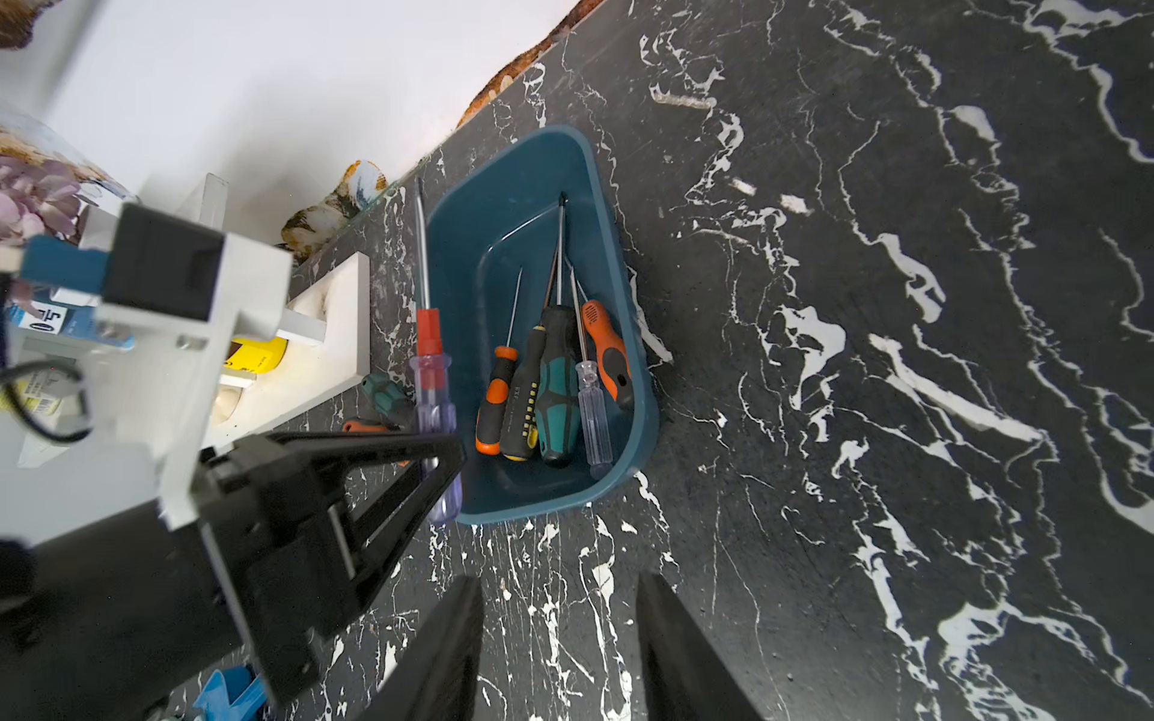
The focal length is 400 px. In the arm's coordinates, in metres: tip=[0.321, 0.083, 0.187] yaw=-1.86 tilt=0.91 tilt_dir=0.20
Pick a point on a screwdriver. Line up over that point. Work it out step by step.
Screwdriver: pixel (490, 414)
Where the gripper would land: (715, 542)
Gap right in the picture ≈ -0.150 m
Gap up in the picture ≈ 0.081 m
Picture right, in the arm's axes = (cos(yaw), sin(yaw)) = (cos(-1.86), sin(-1.86)) = (-0.285, -0.958)
Picture up, in the arm's axes = (-sin(yaw), cos(yaw)) = (0.958, -0.285)
Move = gap right × picture right + gap up × picture up = -0.150 × (-0.285, -0.958) + 0.081 × (0.958, -0.285) = (0.120, 0.121) m
Target = tip + move = (0.321, 0.083) + (0.120, 0.121) = (0.441, 0.204) m
Length of the move = √(0.120² + 0.121²) = 0.170 m
Lined up already (within 0.02 m)? 0.170 ≥ 0.02, so no
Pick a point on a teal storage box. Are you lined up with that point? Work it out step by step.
Teal storage box: pixel (547, 166)
Where the gripper would land: (715, 542)
Gap right in the picture ≈ -0.093 m
Gap up in the picture ≈ 0.259 m
Picture right, in the arm's axes = (cos(yaw), sin(yaw)) = (cos(-1.86), sin(-1.86)) = (-0.285, -0.958)
Picture up, in the arm's axes = (-sin(yaw), cos(yaw)) = (0.958, -0.285)
Move = gap right × picture right + gap up × picture up = -0.093 × (-0.285, -0.958) + 0.259 × (0.958, -0.285) = (0.275, 0.015) m
Target = tip + move = (0.321, 0.083) + (0.275, 0.015) = (0.596, 0.098) m
Length of the move = √(0.275² + 0.015²) = 0.275 m
Lined up (within 0.02 m)? 0.275 ≥ 0.02, so no
